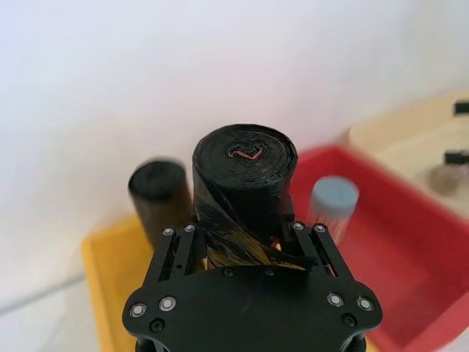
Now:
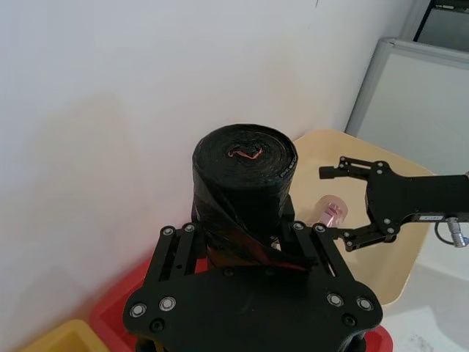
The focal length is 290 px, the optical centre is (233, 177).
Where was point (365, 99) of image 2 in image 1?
out of view
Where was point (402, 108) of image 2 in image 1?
out of view
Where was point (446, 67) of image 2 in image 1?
out of view
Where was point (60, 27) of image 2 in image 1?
out of view
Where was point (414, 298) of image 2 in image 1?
out of view
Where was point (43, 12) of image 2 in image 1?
out of view
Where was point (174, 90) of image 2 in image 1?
[318, 19]
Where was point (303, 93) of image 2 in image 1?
[448, 44]
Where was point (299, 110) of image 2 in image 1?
[440, 63]
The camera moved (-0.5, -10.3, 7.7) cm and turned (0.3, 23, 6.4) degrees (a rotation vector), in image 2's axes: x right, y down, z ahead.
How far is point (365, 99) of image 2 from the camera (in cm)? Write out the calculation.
In image 1: out of view, so can't triangulate
Depth ≈ 86.3 cm
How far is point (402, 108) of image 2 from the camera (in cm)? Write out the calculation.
In image 1: out of view, so can't triangulate
Depth ≈ 82.4 cm
